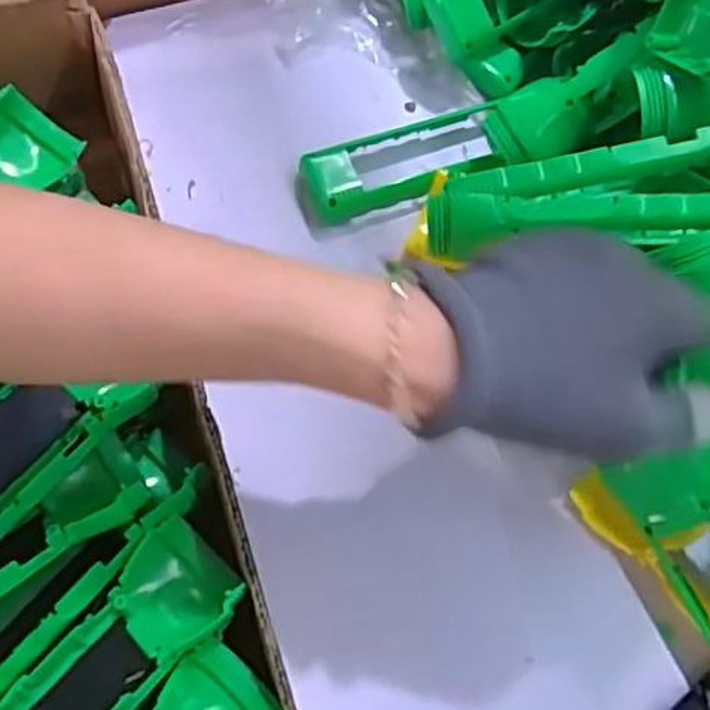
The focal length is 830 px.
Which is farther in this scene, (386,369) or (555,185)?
(555,185)

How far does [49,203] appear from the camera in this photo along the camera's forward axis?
278 mm

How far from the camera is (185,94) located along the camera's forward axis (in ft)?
1.54

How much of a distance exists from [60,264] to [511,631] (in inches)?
10.06

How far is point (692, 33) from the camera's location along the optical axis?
15.17 inches

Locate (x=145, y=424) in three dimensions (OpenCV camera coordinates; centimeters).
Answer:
(-10.5, 3.3, 41.0)

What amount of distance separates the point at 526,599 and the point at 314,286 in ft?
0.65

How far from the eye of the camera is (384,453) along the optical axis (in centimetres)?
41.0

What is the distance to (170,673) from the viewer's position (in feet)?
1.15

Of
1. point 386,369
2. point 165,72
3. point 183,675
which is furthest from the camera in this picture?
point 165,72

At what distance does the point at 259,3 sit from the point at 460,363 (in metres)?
0.31

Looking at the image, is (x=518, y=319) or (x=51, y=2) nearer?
(x=518, y=319)

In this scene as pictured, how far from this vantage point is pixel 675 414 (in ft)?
0.95

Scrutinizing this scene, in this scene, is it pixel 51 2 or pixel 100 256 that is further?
pixel 51 2

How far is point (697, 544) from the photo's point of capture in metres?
0.41

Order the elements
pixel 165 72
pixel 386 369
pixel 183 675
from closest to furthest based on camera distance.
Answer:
pixel 386 369
pixel 183 675
pixel 165 72

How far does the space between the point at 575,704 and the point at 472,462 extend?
108 millimetres

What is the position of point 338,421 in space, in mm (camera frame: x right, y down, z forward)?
(-9, 31, 409)

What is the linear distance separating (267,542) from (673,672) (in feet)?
0.60

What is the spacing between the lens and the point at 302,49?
47.6cm

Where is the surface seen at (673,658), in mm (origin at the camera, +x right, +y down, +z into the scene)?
(136, 128, 386)

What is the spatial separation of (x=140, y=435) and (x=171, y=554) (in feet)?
0.21

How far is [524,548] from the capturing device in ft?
1.31
